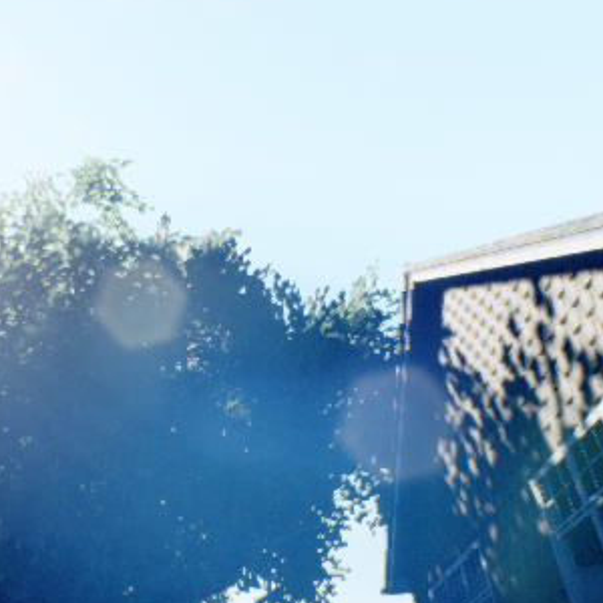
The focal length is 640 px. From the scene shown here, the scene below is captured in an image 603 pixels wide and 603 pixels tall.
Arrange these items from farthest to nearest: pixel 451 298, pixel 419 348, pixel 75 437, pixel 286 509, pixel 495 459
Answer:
pixel 286 509 > pixel 75 437 > pixel 419 348 > pixel 451 298 > pixel 495 459

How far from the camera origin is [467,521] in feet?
35.1

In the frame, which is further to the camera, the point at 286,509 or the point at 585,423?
the point at 286,509

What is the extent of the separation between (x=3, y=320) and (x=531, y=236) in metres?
24.2

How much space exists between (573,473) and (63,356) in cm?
2395

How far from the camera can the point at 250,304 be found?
2922 cm

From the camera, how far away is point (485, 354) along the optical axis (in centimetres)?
1017

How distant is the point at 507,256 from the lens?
863 centimetres

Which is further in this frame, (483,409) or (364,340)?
(364,340)

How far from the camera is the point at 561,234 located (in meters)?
7.23

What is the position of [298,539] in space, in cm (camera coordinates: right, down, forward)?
(-26, 1298, 3376)

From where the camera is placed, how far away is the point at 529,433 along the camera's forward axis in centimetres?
878

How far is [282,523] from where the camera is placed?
118 feet

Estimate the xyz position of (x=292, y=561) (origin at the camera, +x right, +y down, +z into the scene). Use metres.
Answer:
(-0.58, 14.16, 33.63)

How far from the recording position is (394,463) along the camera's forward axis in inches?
520

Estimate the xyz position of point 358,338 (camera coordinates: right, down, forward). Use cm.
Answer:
(285, 212, 3382)

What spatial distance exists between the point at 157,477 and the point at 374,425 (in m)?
10.5

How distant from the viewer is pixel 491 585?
9.78 meters

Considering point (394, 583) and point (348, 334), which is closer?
point (394, 583)

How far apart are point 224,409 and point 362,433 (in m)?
6.74

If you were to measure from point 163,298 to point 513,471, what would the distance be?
23.0 m

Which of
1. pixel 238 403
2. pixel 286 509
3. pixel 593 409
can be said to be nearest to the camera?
pixel 593 409

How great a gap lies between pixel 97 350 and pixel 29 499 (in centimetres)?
686
